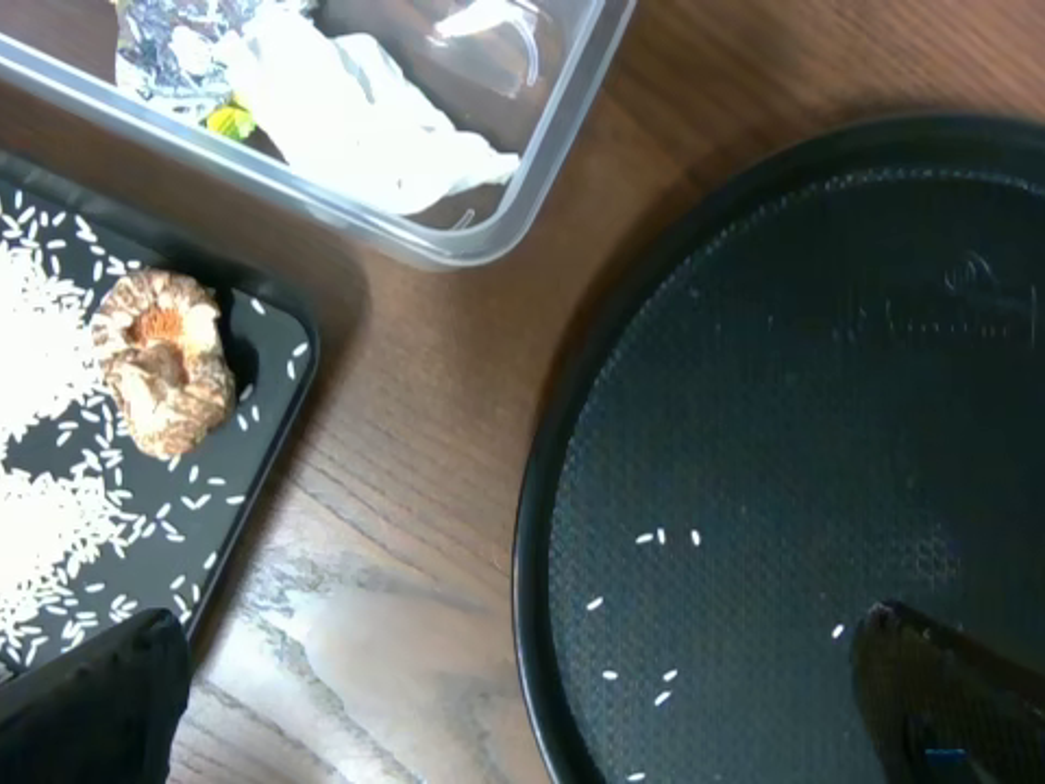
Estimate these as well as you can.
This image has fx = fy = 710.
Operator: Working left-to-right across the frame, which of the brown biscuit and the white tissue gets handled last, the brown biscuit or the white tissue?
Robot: The white tissue
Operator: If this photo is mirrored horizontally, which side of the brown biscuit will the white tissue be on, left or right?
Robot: Left
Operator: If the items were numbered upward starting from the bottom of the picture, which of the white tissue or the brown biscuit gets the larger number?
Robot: The white tissue
